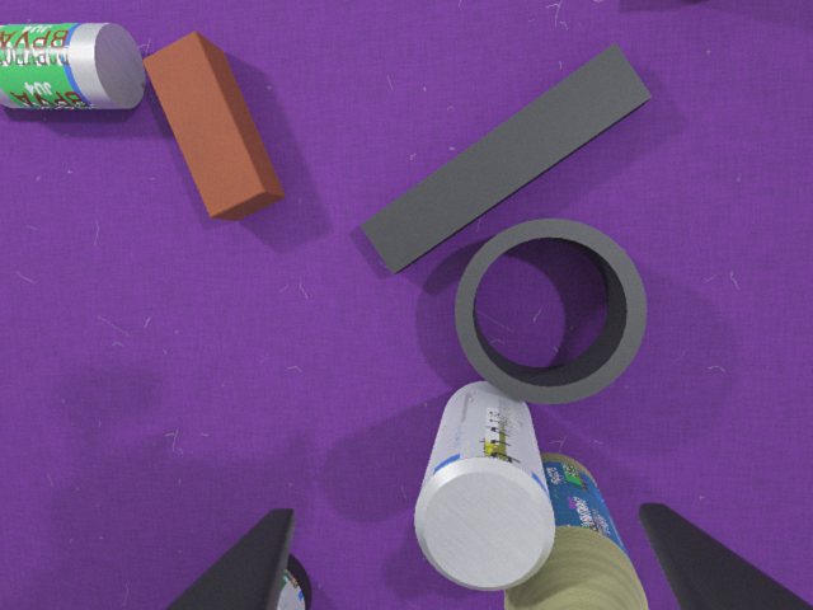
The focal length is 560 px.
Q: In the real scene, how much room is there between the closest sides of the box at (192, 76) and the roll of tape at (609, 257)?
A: About 120 millimeters
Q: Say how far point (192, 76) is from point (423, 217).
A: About 152 millimeters
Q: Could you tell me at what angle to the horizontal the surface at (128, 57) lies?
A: About 90°
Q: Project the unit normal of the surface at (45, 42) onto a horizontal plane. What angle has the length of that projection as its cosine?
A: About 73°
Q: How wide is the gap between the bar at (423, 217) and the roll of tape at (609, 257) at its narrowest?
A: About 15 millimeters
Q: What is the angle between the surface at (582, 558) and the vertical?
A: About 28°
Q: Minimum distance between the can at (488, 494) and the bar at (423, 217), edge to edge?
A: About 79 millimeters
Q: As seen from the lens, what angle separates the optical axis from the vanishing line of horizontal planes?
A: About 80°
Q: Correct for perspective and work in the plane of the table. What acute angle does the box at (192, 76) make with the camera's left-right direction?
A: About 67°
